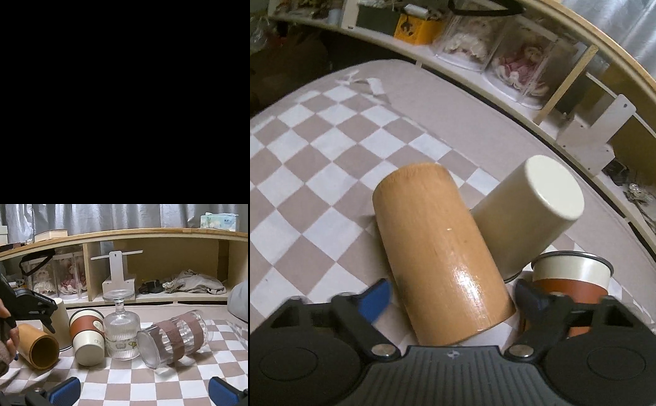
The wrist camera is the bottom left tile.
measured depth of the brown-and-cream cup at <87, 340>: 35.6 cm
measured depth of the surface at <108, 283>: 81.0 cm
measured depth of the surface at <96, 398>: 28.7 cm
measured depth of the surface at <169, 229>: 72.0 cm
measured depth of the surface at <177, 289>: 87.8 cm
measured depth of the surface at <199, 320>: 34.9 cm
